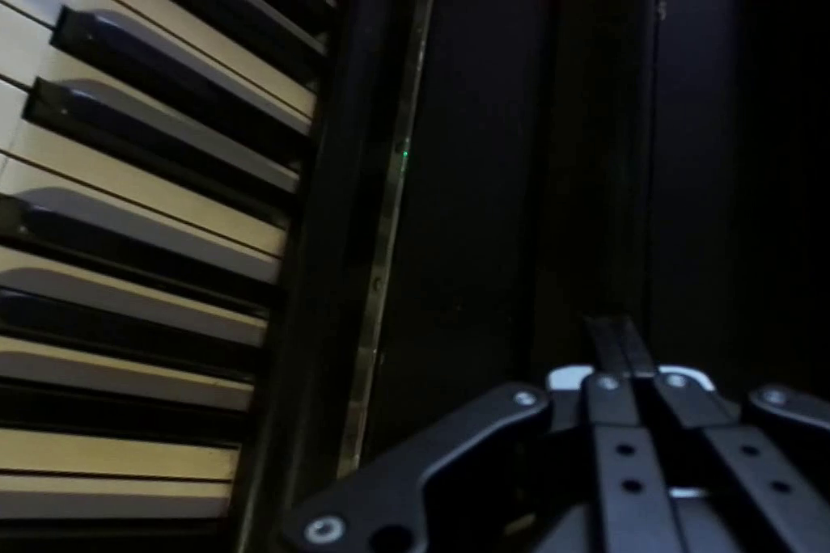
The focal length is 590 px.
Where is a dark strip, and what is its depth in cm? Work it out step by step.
Location: (26, 316)
Edges: (109, 354), (118, 314)
Apparent size = √((118 − 109)² + (354 − 314)²) = 41 px
Actual size ≈ 1.4 cm
Depth = focal length × actual size / apparent size = 590 × 1.4 / 41 = 20.1 cm
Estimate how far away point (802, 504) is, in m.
0.084
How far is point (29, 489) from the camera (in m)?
0.182
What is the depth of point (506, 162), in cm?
23.7
